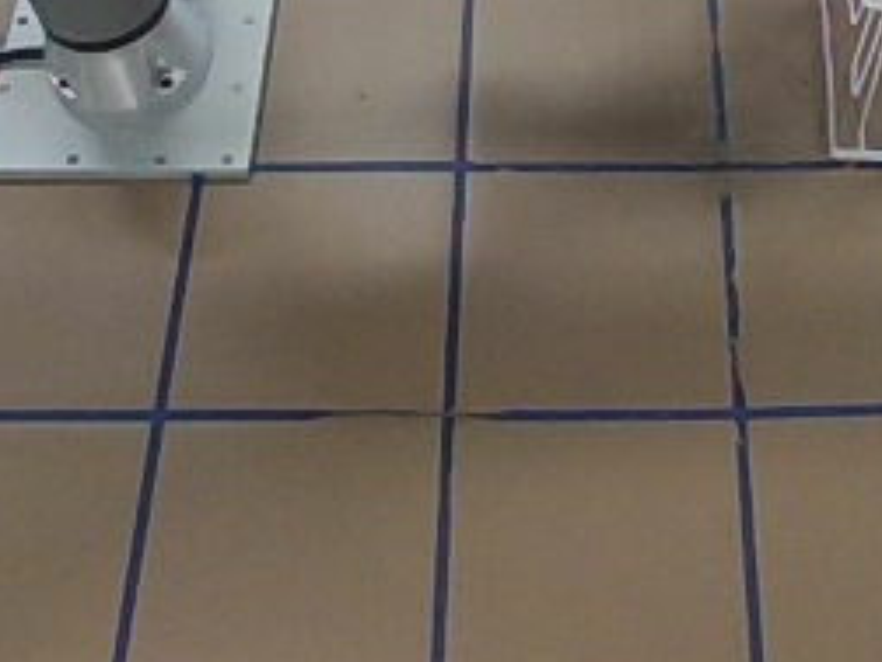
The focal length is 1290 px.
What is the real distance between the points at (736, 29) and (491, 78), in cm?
24.3
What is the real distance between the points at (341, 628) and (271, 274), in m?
0.316
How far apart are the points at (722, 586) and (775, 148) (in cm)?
40.5
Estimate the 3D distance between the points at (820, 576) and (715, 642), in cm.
9.7
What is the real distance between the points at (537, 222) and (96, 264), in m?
0.389
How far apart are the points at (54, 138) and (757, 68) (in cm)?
65.5
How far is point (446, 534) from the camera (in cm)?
101.3
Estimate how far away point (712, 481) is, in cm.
103.0
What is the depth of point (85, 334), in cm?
110.0
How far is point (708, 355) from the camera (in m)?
1.085
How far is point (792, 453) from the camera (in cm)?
104.4
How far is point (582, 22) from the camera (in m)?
1.261
